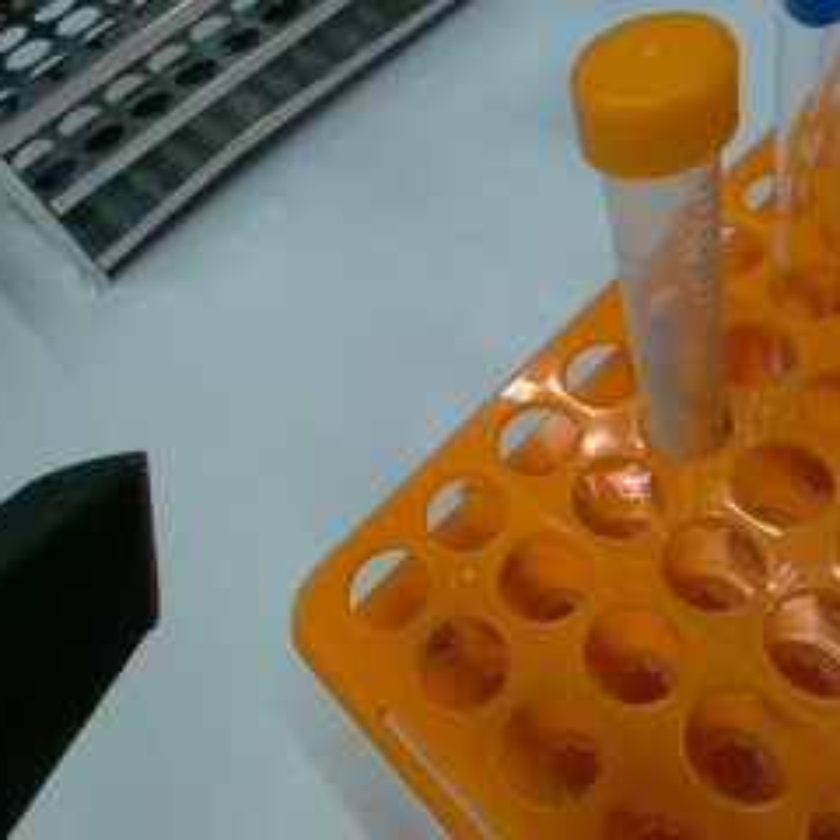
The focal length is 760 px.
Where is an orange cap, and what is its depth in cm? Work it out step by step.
Pixel: (656, 78)
Edges: (572, 94), (736, 94)
Size in pixels = 736 − 572 = 164 px
Physical size ≈ 2.0 cm
Distance = focal length × physical size / size in pixels = 760 × 2.0 / 164 = 9.3 cm
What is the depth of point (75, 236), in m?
0.30
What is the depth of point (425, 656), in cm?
14.8
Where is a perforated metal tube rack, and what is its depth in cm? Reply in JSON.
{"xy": [103, 110], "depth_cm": 30.8}
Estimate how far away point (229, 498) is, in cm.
24.2
